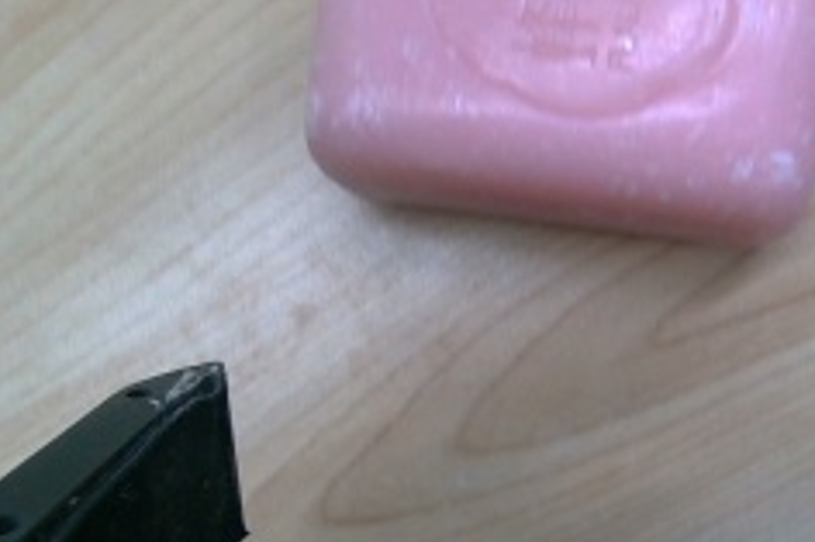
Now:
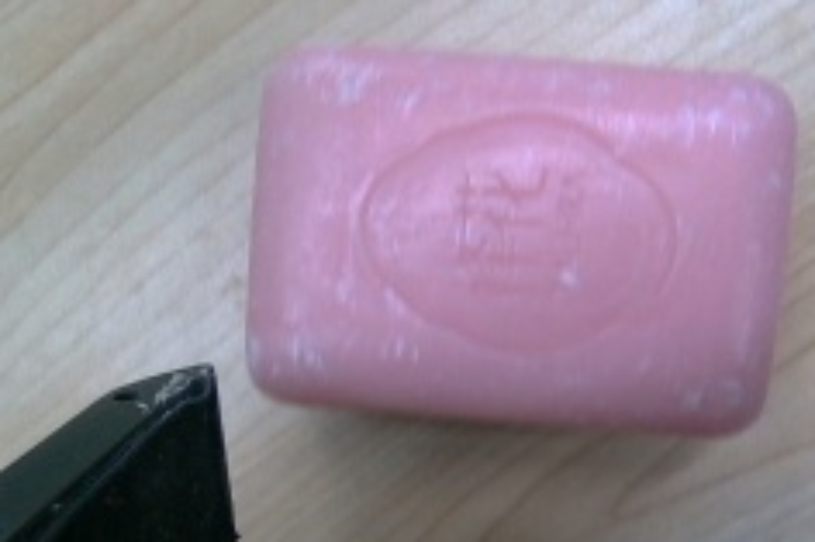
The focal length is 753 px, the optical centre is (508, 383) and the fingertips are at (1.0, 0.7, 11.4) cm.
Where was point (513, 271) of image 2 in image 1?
[573, 34]
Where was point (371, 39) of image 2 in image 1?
out of view
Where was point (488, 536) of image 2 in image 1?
[524, 356]
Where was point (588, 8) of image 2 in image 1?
out of view
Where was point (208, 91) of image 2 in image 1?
out of view
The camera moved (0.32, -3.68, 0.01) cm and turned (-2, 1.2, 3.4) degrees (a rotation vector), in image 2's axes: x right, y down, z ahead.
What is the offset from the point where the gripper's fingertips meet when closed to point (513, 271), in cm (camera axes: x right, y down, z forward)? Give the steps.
In image 1: (573, 34)
Lens distortion: small
Without the rotation = (573, 34) rotated by (2, -1.2, -3.4) degrees = (536, -1)
Parallax in y = -1 − 271 = -272 px
Pixels from centre = -1 − 383 = -384 px
Depth = (focal length × move down − pixels from centre × move ahead) ÷ parallax = (753 × (-3.68) − (-384) × 0.01) ÷ (-272) = (-2771.04 − (-3.84)) ÷ (-272) = -2767.2 ÷ (-272) = 10.2 cm
Right of the camera = (x − centre x) × depth ÷ focal length = (513 − 508) × 10.2 ÷ 753 = 0.1 cm
Down from the camera = (y − centre y) × depth ÷ focal length = (271 − 383) × 10.2 ÷ 753 = -1.5 cm
From the fingertips = (right, down, depth) − fingertips = (0.1, -1.5, 10.2) − (1.0, 0.7, 11.4) = (-0.9, -2.2, -1.2) cm
Between the fingers? no
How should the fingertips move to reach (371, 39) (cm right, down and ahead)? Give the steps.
In image 1: out of view, so can't triangulate
Depth by eye ≈ 12.9 cm
Right of the camera = (x − centre x) × depth ÷ focal length = (371 − 508) × 12.9 ÷ 753 = -2.3 cm
Down from the camera = (y − centre y) × depth ÷ focal length = (39 − 383) × 12.9 ÷ 753 = -5.9 cm
From the fingertips = (right, down, depth) − fingertips = (-2.3, -5.9, 12.9) − (1.0, 0.7, 11.4) = (-3.3, -6.6, 1.5) cm
Between the fingers? no
